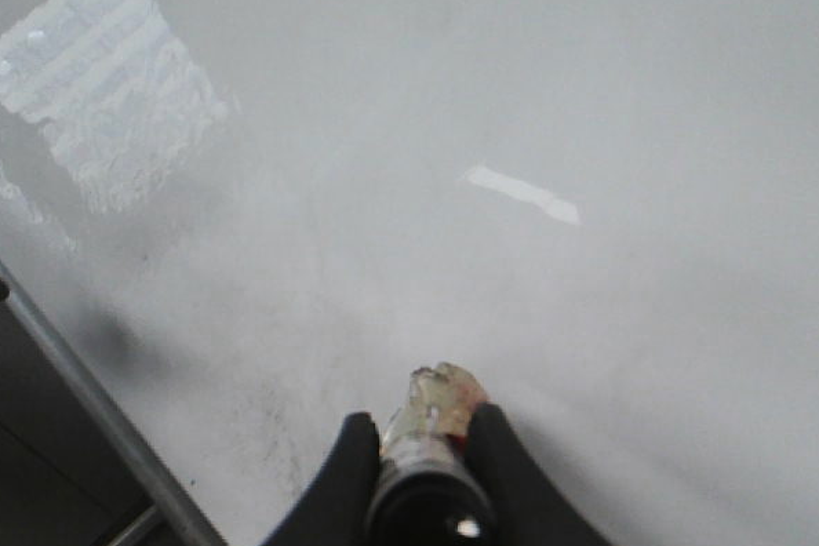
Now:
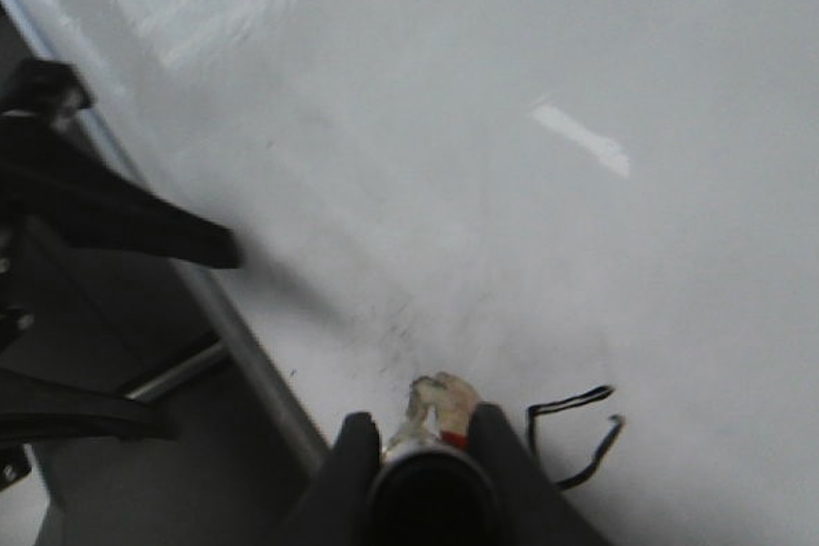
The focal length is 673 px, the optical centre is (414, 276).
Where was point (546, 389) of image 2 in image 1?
hidden
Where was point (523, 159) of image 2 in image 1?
[341, 226]
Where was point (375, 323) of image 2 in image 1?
[253, 412]
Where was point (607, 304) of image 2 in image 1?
[432, 341]
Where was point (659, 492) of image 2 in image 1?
hidden
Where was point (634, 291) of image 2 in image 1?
[450, 324]
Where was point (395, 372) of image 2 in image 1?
[276, 457]
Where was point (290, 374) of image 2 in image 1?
[190, 485]
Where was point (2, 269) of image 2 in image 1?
moved
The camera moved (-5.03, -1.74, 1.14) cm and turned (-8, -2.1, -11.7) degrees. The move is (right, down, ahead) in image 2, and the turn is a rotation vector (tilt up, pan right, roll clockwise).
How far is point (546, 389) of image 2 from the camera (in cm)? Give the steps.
Match in image 1: hidden, so can't triangulate
Depth ~ 23.9 cm
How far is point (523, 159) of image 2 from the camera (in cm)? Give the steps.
Match in image 1: (341, 226)
Lens distortion: small
With the camera's turn undone = (341, 226) rotated by (8, 2.1, 11.7) degrees = (386, 119)
Parallax in x = 386 - 523 = -137 px
Pixels from centre = 386 - 414 = -28 px
Depth = (focal length * move right - pixels from centre * move ahead) / parallax = (673 * (-5.03) - (-28) * 1.14) / (-137) = (-3385.19 - (-31.92)) / (-137) = -3353.27 / (-137) = 24.5 cm
